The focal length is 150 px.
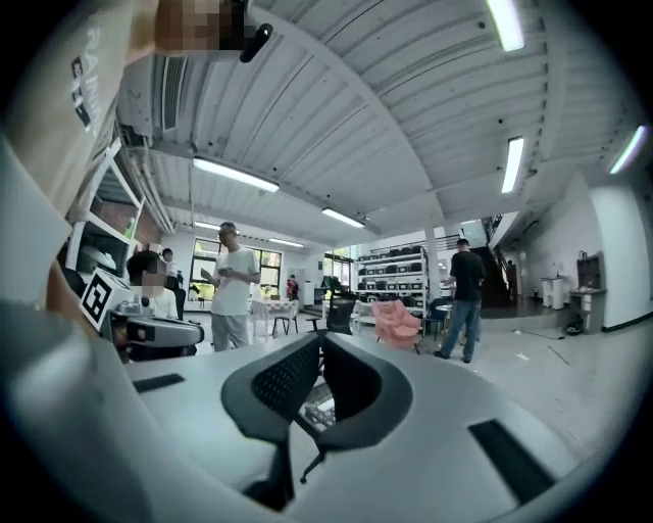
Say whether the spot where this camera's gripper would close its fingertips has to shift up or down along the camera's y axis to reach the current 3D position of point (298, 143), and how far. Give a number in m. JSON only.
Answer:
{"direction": "up", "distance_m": 1.573}

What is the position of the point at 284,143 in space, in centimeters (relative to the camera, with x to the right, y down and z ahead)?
(-53.0, -152.2, 172.7)

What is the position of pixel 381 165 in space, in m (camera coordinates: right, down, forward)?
(0.868, -1.421, 2.079)

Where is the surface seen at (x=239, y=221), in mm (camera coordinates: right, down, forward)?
(-2231, -990, 3697)

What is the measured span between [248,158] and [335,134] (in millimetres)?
1307

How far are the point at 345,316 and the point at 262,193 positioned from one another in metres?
2.701

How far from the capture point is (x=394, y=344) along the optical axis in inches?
79.09

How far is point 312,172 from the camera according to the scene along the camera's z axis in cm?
229.5

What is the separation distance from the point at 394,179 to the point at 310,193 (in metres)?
1.564

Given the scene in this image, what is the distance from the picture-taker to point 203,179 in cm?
221.1

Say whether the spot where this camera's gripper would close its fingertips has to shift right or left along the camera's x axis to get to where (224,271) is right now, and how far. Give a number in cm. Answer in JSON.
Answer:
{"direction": "left", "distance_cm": 86.6}

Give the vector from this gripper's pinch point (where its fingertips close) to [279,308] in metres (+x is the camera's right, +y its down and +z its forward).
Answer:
(-0.852, 0.898, 2.683)

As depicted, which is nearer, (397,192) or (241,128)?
(241,128)

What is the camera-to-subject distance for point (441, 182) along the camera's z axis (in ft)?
7.210

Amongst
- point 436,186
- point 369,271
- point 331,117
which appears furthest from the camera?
point 369,271

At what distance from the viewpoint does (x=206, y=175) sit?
212.4 cm

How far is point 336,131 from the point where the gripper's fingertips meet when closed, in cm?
216.5

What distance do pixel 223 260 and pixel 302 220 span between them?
292.4 cm

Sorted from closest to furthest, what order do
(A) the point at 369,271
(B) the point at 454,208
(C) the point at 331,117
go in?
(C) the point at 331,117 < (B) the point at 454,208 < (A) the point at 369,271

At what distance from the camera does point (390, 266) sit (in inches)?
153.94

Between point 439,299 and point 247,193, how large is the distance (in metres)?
4.706

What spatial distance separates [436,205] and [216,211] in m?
5.055

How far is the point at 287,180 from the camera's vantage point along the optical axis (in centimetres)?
249.0

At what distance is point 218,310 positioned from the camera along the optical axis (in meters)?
1.277

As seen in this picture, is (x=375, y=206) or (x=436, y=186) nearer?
(x=436, y=186)

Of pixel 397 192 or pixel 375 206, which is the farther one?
pixel 375 206

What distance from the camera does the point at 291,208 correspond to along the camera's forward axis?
11.316 ft
